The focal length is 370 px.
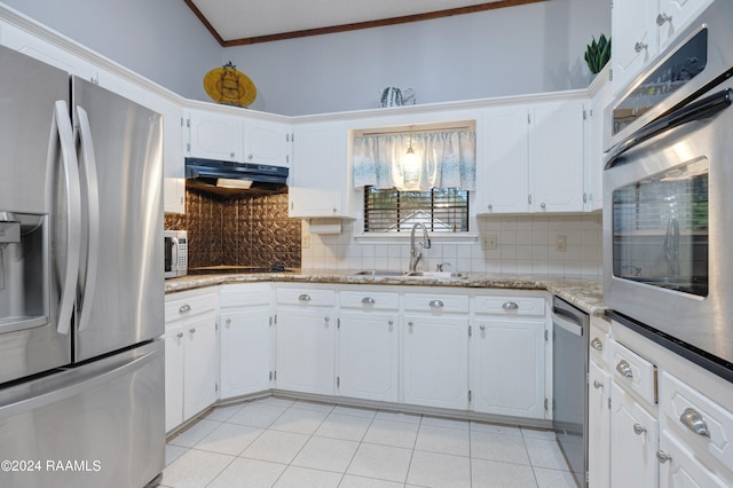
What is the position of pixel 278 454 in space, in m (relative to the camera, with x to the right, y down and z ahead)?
(-0.48, 1.15, 2.02)

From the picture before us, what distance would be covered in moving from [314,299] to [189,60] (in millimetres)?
2373

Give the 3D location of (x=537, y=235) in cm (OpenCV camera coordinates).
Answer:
(135, -7, 291)

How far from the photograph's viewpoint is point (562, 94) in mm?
2521

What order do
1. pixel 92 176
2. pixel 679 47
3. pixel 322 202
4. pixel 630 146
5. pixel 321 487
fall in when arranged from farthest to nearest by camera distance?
pixel 322 202, pixel 321 487, pixel 92 176, pixel 630 146, pixel 679 47

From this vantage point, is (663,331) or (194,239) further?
(194,239)

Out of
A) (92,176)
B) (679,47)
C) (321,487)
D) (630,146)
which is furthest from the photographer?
(321,487)

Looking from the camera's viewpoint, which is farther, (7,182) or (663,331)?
(7,182)

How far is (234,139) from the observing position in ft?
9.46

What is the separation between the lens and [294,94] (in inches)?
138

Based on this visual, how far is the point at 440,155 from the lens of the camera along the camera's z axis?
3041 mm

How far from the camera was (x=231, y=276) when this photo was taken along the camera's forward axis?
2617 mm

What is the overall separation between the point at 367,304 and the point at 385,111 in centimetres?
150

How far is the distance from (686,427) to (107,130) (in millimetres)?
2064

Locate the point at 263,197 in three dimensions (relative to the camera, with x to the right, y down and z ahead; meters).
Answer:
(-0.95, -0.43, 3.43)

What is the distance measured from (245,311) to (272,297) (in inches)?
8.1

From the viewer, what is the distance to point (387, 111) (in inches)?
114

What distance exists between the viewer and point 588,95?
2.48 meters

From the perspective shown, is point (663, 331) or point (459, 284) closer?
point (663, 331)

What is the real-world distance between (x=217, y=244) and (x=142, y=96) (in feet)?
4.65

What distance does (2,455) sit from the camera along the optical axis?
1.12 m

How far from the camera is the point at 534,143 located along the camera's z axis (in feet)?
8.55

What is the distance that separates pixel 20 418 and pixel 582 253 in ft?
10.7
